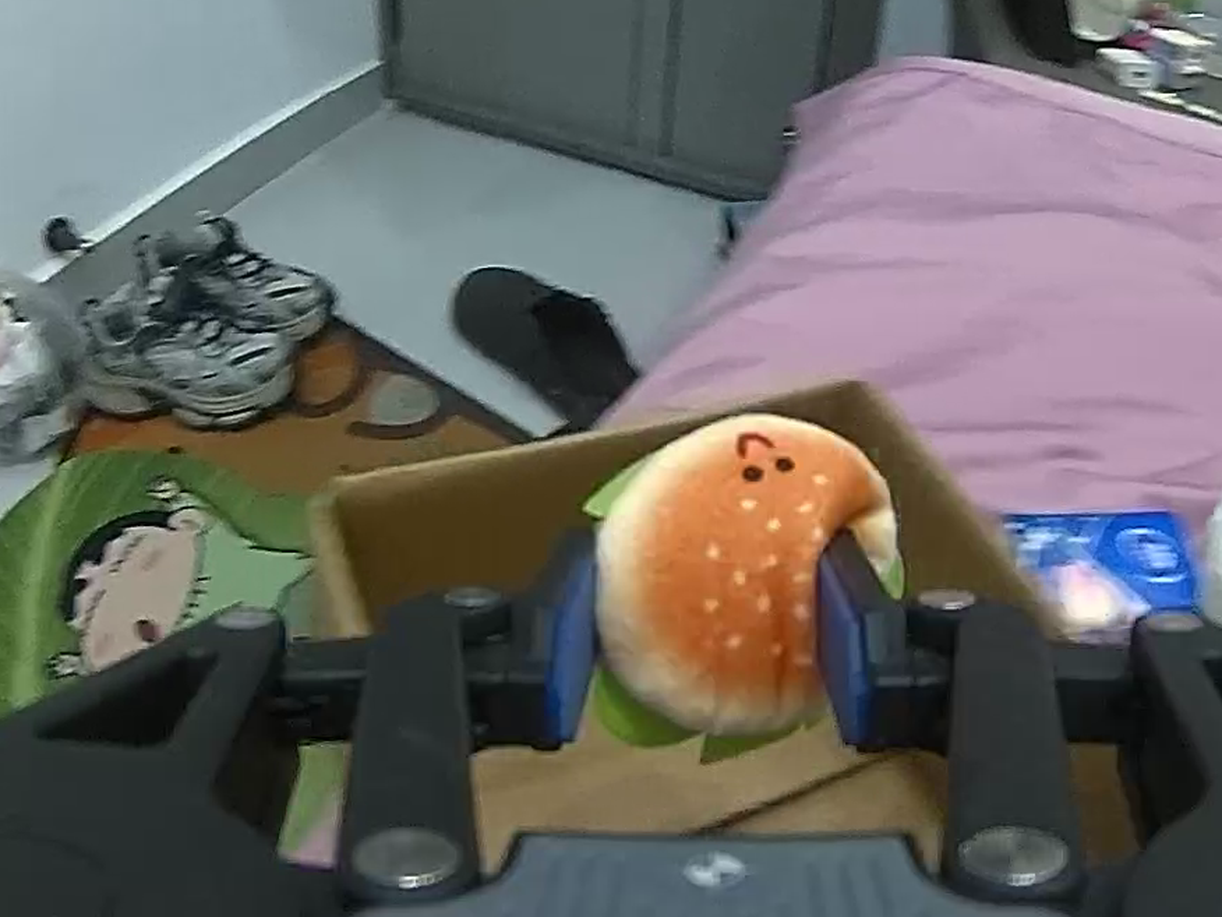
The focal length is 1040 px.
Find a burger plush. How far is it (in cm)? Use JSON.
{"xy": [738, 585], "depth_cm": 13.9}
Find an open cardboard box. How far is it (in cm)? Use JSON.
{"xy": [431, 501], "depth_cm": 24.6}
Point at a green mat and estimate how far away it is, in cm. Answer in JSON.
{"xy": [69, 592], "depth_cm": 81.7}
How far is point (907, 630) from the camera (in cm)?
10.8
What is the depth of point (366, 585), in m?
0.250
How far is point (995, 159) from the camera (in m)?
0.593
